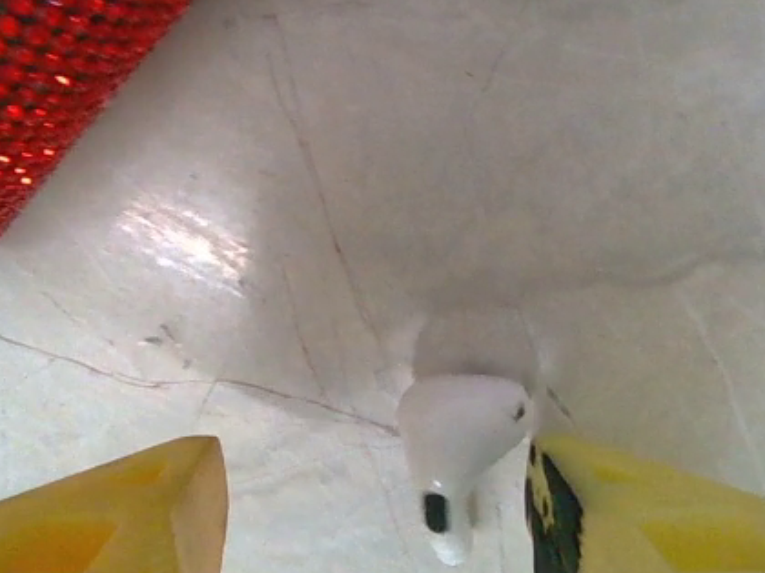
Pointing the TCP at the white earbud means moving it in the image up.
To reach the white earbud, the hand has to go right.
